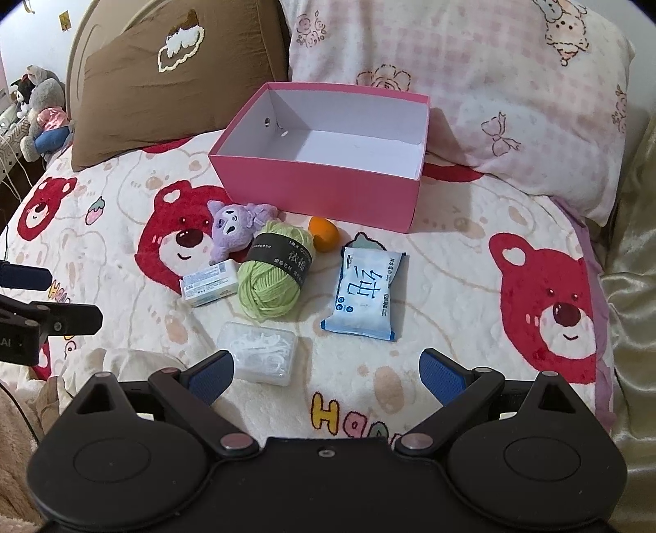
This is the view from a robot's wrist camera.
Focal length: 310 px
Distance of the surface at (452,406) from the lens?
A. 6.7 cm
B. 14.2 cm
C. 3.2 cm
A.
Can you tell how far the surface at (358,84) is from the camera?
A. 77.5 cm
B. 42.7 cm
B.
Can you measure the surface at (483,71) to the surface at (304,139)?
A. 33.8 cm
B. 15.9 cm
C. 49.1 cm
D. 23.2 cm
A.
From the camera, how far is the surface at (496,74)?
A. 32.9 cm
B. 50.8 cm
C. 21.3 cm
A.
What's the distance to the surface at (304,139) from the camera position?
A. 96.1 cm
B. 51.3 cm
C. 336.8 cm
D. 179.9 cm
B.
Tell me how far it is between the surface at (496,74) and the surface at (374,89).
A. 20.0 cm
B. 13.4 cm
A.
